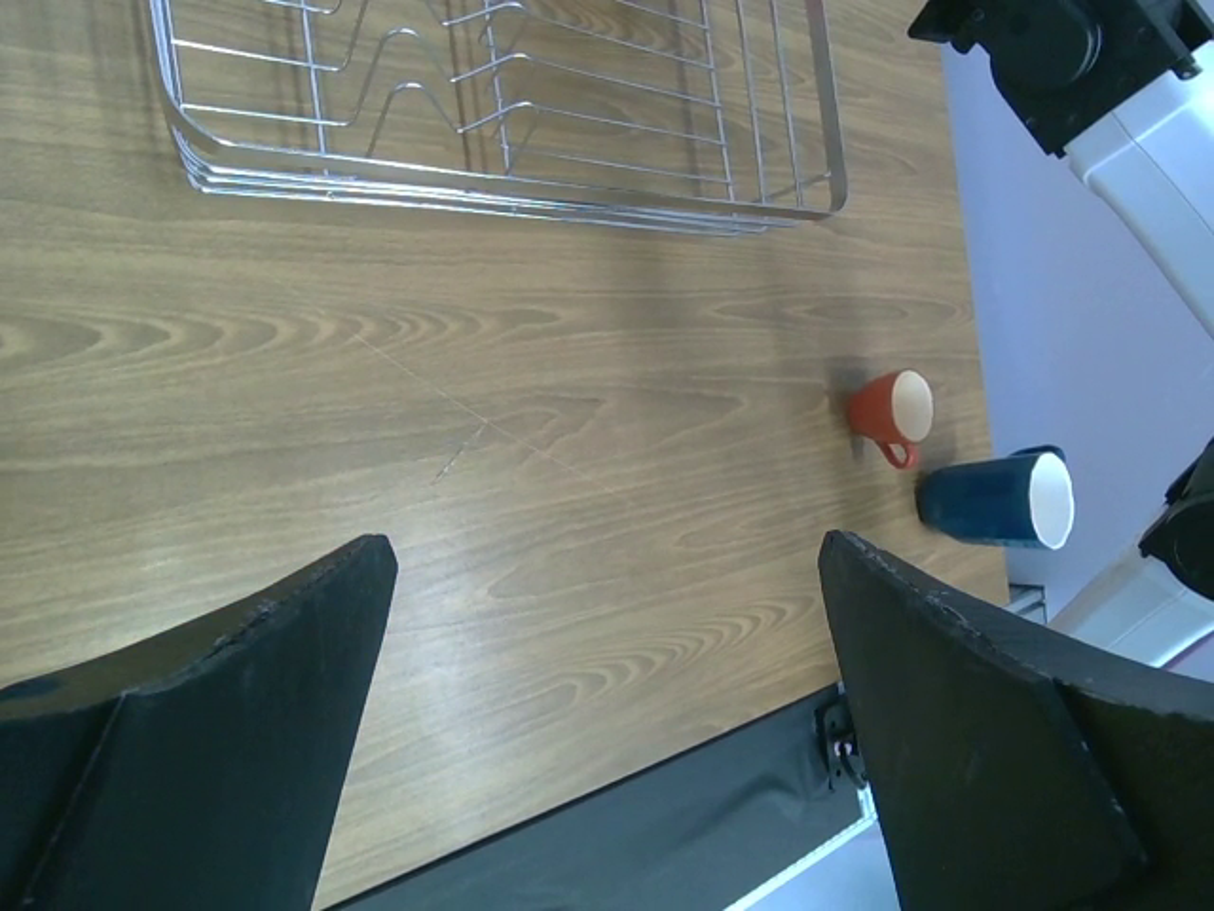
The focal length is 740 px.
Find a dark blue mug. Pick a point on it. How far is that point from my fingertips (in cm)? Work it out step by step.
Where the fingertips would meet: at (604, 549), depth ≈ 14.9 cm
Dark blue mug: at (1013, 501), depth ≈ 63.0 cm
Ahead = object depth − fingertip depth = 63.0 − 14.9 = 48.1 cm
Right of the fingertips ≈ 34.5 cm
Down from the fingertips ≈ 1.7 cm
Straight-line distance = √(ahead² + right² + down²) = √(48.1² + 34.5² + 1.7²) = 59.2 cm
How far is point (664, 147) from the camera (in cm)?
55.4
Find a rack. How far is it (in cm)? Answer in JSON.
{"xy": [664, 114], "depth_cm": 55.7}
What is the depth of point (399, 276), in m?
0.424
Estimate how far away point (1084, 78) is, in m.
0.310
